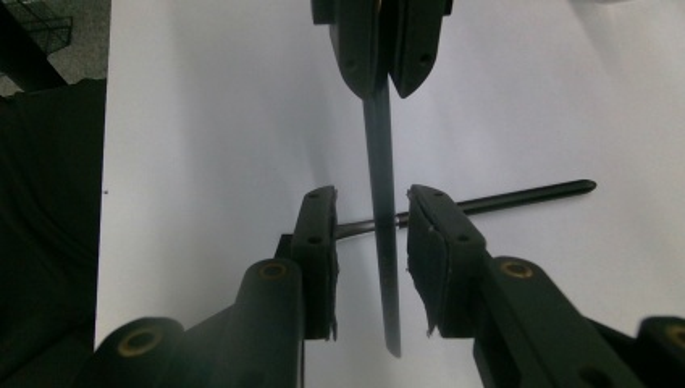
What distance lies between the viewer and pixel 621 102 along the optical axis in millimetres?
192

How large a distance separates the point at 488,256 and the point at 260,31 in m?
0.20

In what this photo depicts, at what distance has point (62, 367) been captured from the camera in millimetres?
255

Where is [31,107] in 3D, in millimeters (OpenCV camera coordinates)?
(-277, -77, 311)

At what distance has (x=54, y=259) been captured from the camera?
0.28 meters

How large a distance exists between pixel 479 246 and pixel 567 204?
0.13 meters

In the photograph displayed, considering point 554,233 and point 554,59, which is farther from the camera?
point 554,59

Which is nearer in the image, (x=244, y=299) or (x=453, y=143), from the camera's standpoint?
(x=244, y=299)

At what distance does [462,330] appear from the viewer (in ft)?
0.26

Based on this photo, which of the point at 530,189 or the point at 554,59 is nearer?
the point at 530,189

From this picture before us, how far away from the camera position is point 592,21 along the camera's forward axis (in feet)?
0.69

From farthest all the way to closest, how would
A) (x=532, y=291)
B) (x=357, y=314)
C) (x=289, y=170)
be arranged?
(x=289, y=170) → (x=357, y=314) → (x=532, y=291)

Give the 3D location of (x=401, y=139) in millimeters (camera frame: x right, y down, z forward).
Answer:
(32, -29, 189)

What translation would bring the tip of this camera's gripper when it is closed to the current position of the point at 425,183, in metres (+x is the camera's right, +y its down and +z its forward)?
(0.035, -0.012, 0.069)

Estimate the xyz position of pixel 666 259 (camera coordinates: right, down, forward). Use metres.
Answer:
(0.154, 0.031, 0.166)

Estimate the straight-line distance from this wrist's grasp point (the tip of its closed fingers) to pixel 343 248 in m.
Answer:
0.07

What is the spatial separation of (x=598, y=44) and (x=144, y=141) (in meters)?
0.27

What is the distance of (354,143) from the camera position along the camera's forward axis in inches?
7.46

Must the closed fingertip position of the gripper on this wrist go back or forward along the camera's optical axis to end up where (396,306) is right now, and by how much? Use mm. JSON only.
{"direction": "forward", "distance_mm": 24}

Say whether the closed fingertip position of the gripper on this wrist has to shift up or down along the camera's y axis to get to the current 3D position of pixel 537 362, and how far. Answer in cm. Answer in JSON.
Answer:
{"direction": "down", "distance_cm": 1.8}

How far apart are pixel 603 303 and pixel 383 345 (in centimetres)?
10.3

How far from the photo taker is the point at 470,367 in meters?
0.15

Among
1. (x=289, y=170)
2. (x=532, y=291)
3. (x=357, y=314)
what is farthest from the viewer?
(x=289, y=170)

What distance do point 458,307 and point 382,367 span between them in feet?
0.31

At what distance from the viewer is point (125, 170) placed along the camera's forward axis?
18.9cm

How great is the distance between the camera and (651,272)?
0.16m

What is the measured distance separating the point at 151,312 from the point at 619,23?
30.4 centimetres
